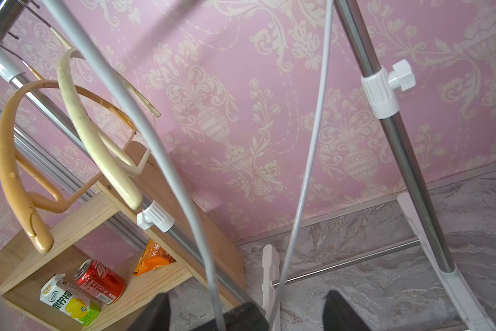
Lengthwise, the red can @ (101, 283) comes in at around 12.0 centimeters.
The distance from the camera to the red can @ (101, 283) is 62.4 centimeters.
